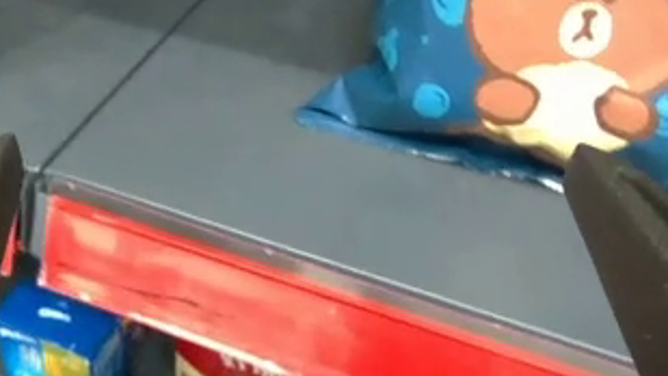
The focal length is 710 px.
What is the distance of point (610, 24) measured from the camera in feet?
0.904

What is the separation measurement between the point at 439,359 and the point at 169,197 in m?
0.125

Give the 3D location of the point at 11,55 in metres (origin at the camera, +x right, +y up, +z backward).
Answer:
(-0.166, 0.069, -0.349)

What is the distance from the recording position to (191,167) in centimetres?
30.6

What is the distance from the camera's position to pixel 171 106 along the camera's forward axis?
336 millimetres

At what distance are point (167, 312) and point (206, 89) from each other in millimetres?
118

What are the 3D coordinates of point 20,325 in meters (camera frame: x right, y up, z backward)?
(-0.261, -0.115, -0.565)

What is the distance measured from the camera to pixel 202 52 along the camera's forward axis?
0.373 metres

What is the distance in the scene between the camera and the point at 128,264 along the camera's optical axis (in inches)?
11.30

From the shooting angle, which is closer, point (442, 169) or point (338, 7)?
point (442, 169)

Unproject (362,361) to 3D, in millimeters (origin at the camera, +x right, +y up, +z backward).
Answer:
(10, -68, -280)

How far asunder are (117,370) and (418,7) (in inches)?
18.32

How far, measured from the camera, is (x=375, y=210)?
304 mm

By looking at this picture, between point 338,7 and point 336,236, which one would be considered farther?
point 338,7

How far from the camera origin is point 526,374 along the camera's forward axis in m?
0.268

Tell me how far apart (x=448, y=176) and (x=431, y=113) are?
38 millimetres

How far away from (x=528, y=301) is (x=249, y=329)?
0.357 ft

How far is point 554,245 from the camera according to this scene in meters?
0.306

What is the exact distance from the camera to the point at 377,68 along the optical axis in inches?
12.75

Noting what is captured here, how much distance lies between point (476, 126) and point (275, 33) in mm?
145

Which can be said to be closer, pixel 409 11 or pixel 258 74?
pixel 409 11
